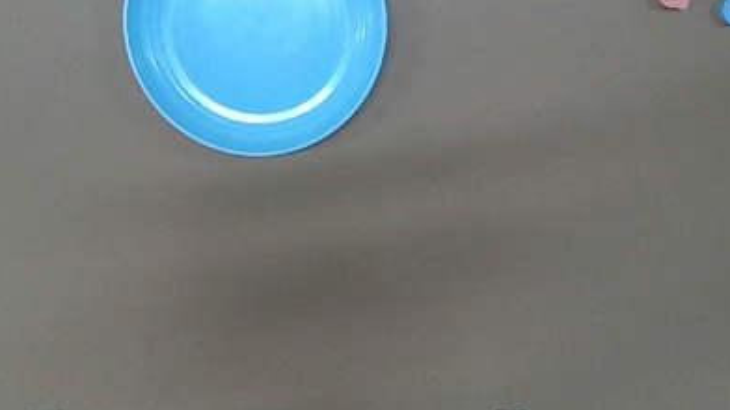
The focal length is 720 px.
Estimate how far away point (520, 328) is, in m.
0.612
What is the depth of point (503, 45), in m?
0.564
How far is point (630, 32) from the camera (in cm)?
56.1
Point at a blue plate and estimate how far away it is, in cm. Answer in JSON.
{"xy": [254, 2], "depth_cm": 55.6}
